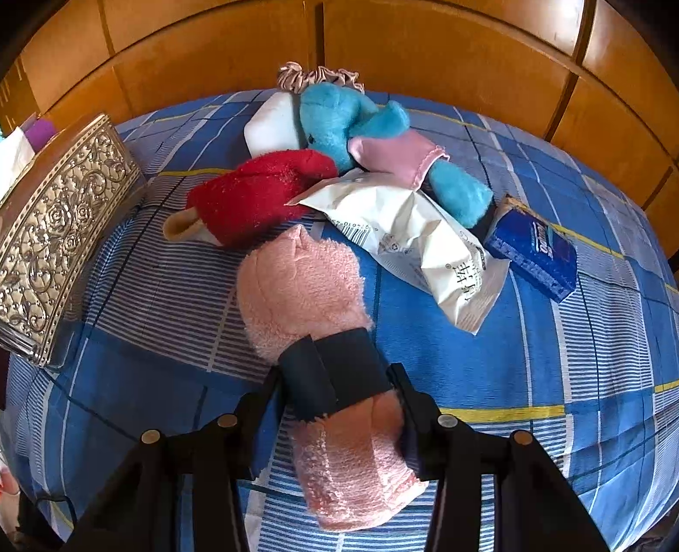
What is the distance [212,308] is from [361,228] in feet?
0.300

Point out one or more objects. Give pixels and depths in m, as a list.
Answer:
- pink fuzzy roll (316,343): 0.096 m
- bed (559,365): 0.120 m

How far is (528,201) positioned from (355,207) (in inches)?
7.44

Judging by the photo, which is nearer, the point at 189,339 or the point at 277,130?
the point at 189,339

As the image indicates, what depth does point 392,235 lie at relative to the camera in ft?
0.419

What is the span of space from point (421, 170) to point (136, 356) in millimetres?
201

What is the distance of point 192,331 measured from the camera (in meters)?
0.127

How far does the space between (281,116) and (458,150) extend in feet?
0.578

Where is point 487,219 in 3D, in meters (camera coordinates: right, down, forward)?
(0.108, -0.043, 0.171)

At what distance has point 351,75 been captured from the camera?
0.160 meters

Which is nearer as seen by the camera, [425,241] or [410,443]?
[410,443]

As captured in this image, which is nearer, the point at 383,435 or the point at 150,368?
the point at 383,435

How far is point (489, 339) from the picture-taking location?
13.0 centimetres

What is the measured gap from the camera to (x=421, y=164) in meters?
0.145

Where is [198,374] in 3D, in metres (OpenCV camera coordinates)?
(-0.072, 0.049, 0.115)

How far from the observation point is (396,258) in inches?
5.44

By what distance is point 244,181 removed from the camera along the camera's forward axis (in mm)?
127

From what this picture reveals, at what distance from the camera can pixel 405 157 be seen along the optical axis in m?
0.149
